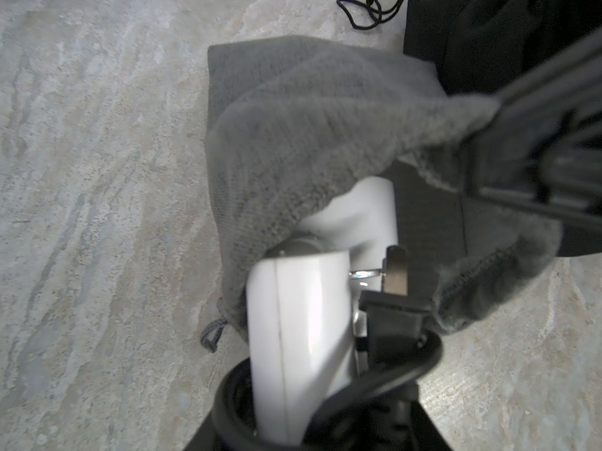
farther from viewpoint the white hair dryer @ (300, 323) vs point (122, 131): point (122, 131)
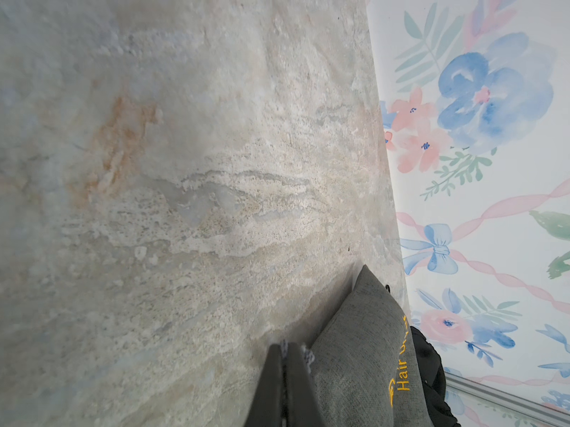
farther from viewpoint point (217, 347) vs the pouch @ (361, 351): the pouch @ (361, 351)
